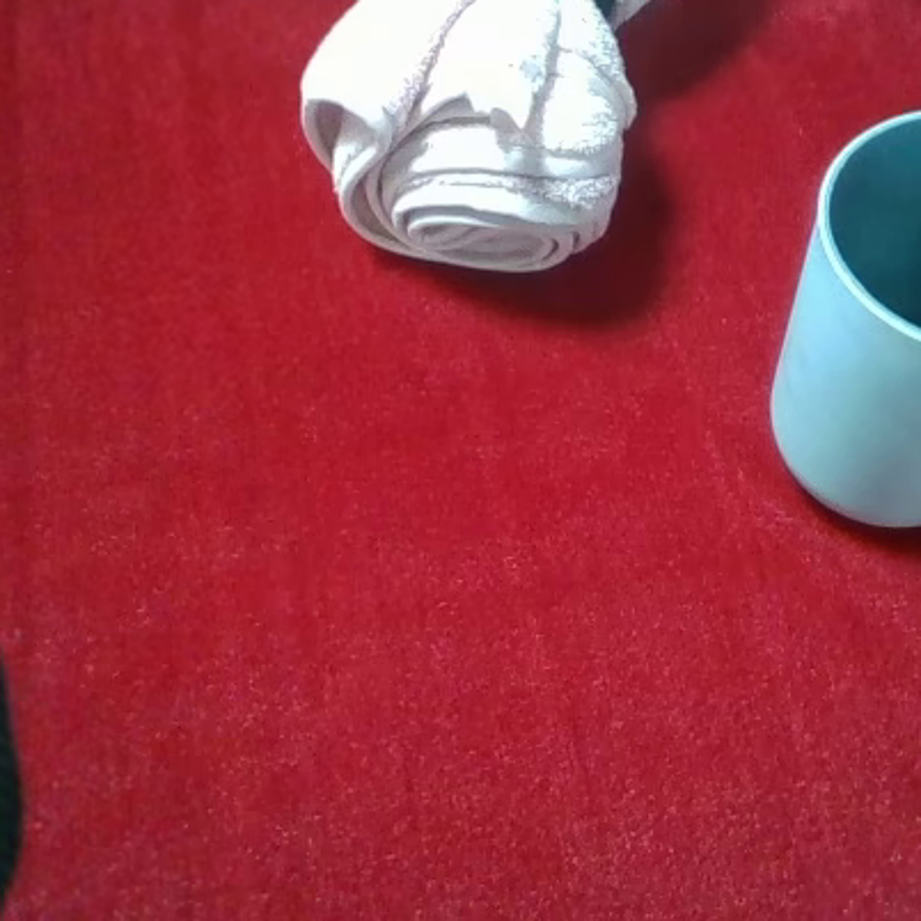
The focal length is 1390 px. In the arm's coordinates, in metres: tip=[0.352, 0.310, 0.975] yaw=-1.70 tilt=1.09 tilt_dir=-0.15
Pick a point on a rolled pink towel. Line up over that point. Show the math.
Rolled pink towel: pixel (493, 99)
Where the gripper would land: below the picture
Offset right in the picture: about -0.012 m
Offset up in the picture: about 0.224 m
Picture right, in the arm's axes = (cos(yaw), sin(yaw)) = (cos(-1.70), sin(-1.70)) = (-0.129, -0.992)
Picture up, in the arm's axes = (-sin(yaw), cos(yaw)) = (0.992, -0.129)
Move = offset right * picture right + offset up * picture up = -0.012 * (-0.129, -0.992) + 0.224 * (0.992, -0.129) = (0.224, -0.017) m
New position = tip + move = (0.352, 0.310) + (0.224, -0.017) = (0.576, 0.293) m
Distance to move = sqrt(0.224^2 + (-0.017)^2) = 0.225 m
Lined up before moving (within 0.02 m)? 0.225 >= 0.02, so no
